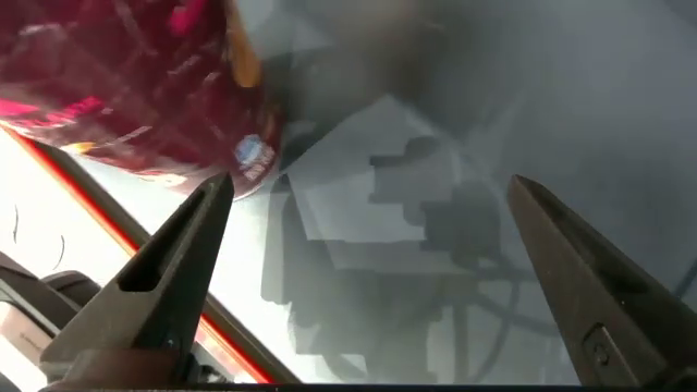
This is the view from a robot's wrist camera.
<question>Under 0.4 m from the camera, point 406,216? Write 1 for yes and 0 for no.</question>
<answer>1</answer>
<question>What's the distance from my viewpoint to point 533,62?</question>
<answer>19.9 cm.</answer>
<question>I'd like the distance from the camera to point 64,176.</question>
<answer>17.2 cm.</answer>
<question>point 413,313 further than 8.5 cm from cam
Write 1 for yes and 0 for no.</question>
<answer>1</answer>
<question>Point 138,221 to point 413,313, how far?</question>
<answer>13.8 cm.</answer>
